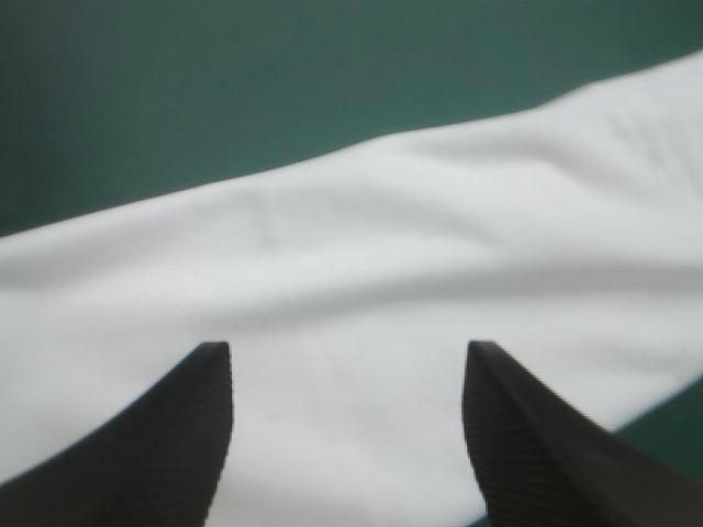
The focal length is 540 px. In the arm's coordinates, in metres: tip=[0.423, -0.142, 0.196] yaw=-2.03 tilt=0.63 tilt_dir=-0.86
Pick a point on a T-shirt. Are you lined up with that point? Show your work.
T-shirt: at (363, 276)
Where the gripper would land if it went straight down: (277, 369)
Offset right in the picture ≈ 0.039 m
Offset up in the picture ≈ 0.041 m
Picture right, in the arm's axes = (cos(yaw), sin(yaw)) = (cos(-2.03), sin(-2.03)) = (-0.443, -0.896)
Picture up, in the arm's axes = (-sin(yaw), cos(yaw)) = (0.896, -0.443)
Move = offset right × picture right + offset up × picture up = 0.039 × (-0.443, -0.896) + 0.041 × (0.896, -0.443) = (0.019, -0.053) m
Target = tip + move = (0.423, -0.142) + (0.019, -0.053) = (0.442, -0.195) m
Length of the move = √(0.019² + (-0.053)²) = 0.056 m
Lined up (within 0.02 m)? 0.056 ≥ 0.02, so no
